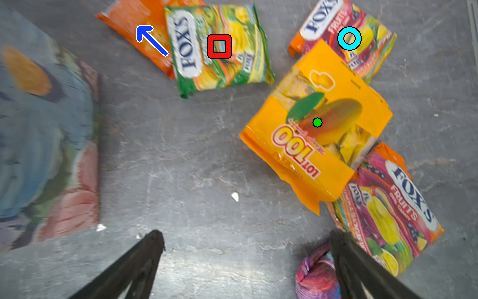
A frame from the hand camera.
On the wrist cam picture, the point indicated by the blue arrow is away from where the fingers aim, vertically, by 0.118 metres up.
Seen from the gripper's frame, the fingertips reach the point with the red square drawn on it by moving 0.033 metres left, 0.094 metres up and 0.213 metres forward.
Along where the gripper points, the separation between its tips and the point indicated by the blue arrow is 0.235 metres.
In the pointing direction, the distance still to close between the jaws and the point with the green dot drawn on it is 0.135 metres.
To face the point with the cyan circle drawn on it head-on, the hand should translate 0.163 metres right and 0.105 metres up.
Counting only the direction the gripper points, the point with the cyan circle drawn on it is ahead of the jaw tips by 0.237 metres.
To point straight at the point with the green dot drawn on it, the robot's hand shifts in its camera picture up.
